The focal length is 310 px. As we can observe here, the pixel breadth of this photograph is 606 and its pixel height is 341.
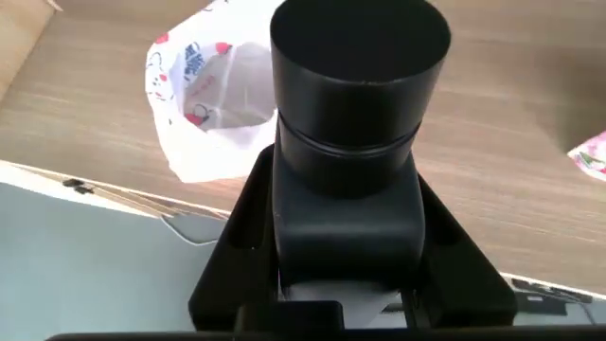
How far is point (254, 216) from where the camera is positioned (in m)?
0.092

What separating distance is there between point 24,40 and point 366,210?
0.752 metres

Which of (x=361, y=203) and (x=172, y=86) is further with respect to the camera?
(x=172, y=86)

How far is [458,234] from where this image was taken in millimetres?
86

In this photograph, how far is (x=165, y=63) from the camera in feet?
1.421

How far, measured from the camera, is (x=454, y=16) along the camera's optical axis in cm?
49.4

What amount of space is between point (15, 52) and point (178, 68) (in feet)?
1.153

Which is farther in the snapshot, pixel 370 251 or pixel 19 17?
pixel 19 17

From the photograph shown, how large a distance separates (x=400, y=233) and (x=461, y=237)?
0.022 m

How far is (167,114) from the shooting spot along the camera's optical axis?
16.63 inches

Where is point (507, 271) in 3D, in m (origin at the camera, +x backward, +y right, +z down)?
(-0.381, 0.256, 0.128)

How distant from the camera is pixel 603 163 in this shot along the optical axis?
0.391m

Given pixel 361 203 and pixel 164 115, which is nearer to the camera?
pixel 361 203

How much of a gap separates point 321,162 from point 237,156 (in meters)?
0.372

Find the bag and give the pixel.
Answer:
(213, 104)

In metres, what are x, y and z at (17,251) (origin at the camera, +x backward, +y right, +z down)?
(-1.139, -1.060, 0.308)

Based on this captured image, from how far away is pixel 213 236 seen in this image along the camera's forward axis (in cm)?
114.4

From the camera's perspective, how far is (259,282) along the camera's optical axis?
7.4 cm
